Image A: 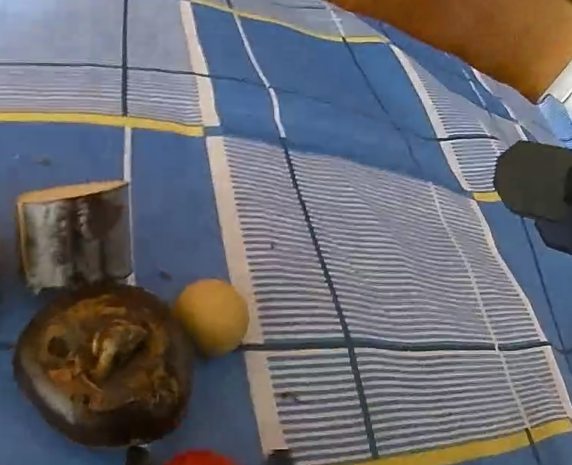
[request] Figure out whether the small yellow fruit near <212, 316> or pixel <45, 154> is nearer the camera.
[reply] the small yellow fruit near <212, 316>
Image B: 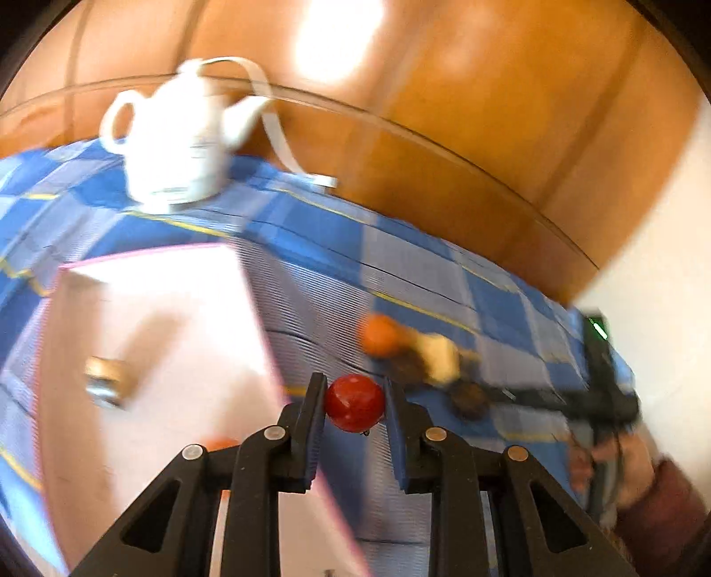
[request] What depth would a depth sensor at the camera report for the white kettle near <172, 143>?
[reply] 21.2 cm
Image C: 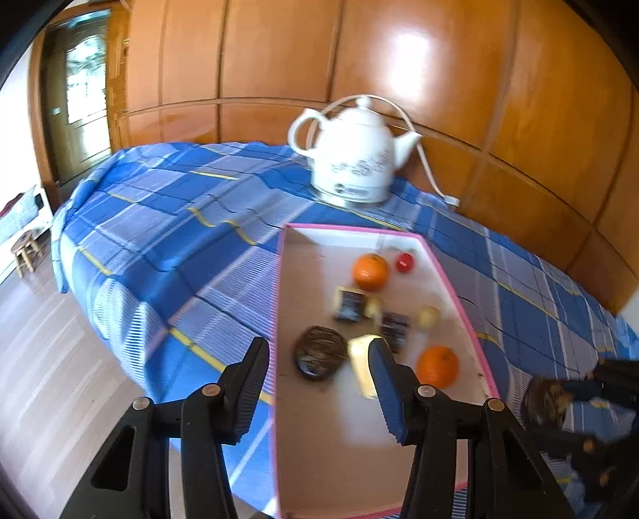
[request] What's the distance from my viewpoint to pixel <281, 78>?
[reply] 47.8 cm
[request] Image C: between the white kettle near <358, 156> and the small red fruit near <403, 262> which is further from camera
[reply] the white kettle
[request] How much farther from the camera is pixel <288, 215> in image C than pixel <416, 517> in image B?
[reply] 21.4 cm
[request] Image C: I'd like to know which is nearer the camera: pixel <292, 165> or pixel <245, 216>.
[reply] pixel <245, 216>
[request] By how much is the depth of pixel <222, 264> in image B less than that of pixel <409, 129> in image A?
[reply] 6.6 cm
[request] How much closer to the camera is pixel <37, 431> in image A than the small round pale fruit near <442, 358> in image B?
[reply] 15.4 cm
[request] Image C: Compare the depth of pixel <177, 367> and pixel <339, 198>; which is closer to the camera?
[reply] pixel <177, 367>
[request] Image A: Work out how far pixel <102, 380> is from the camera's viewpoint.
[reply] 9.9 cm
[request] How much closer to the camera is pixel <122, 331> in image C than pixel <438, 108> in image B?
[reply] 15.0 cm
